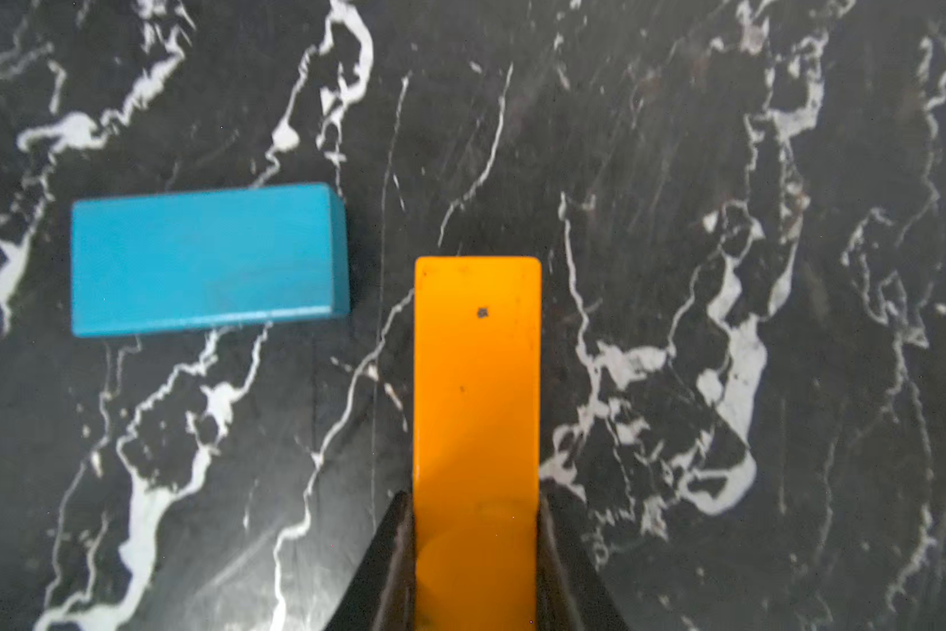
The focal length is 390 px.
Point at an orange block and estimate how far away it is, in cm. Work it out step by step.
Position in the image: (478, 296)
Edges: (414, 443), (538, 444)
Span in pixels = √((538 - 414)² + (444 - 443)²) = 124 px
Physical span ≈ 2.5 cm
Distance from the camera = focal length · physical span / span in pixels = 390 · 2.5 / 124 = 7.9 cm
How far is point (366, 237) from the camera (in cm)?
10.4
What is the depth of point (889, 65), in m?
0.118
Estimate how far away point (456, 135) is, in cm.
10.8
